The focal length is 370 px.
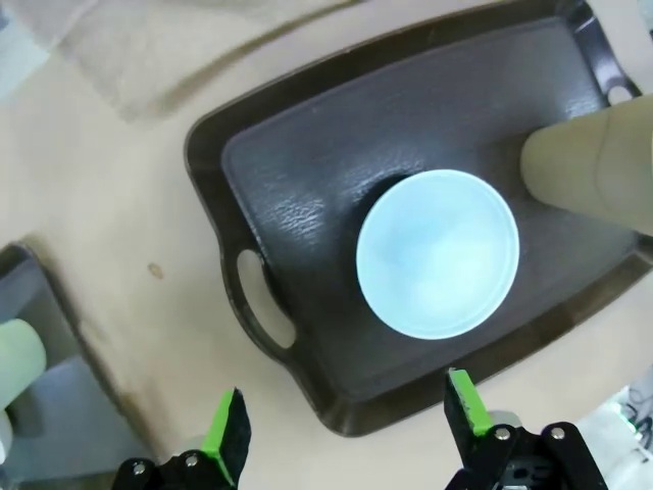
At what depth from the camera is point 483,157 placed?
0.937ft

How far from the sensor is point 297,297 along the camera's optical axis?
29.2cm

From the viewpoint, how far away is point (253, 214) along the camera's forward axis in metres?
0.273

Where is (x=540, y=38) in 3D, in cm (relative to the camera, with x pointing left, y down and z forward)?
(-21.0, -20.6, 26.8)

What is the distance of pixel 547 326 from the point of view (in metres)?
0.303

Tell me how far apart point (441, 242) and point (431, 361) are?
12.1 centimetres

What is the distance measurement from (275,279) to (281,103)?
13.3cm

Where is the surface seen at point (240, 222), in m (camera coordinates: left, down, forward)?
(0.060, -0.023, 0.272)

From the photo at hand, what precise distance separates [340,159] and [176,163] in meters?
0.124

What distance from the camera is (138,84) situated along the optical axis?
0.792 feet

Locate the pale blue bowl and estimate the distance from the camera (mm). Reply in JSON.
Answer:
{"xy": [438, 254], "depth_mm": 255}

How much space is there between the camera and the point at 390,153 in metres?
0.274

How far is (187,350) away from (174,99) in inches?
8.01

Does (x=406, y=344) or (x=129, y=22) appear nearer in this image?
(x=129, y=22)

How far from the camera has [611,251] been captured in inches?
12.65

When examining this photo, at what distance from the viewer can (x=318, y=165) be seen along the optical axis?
27.1cm
